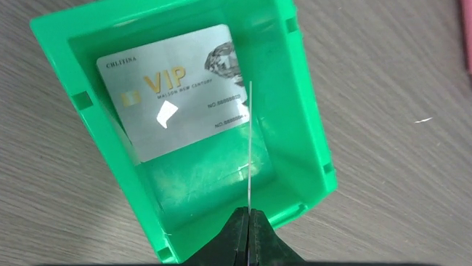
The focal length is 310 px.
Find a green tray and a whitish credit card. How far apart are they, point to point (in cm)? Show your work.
Green tray: pixel (183, 188), depth ≈ 24.8 cm
Whitish credit card: pixel (172, 79), depth ≈ 20.6 cm
Offset across the image ≈ 7.4 cm
Depth offset = 24.8 − 20.6 = 4.2 cm
Distance = √(offset across the image² + depth offset²) = √(7.4² + 4.2²) = 8.5 cm
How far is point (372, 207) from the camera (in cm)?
34.1
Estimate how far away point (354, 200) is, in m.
0.328
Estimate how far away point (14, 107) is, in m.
0.191
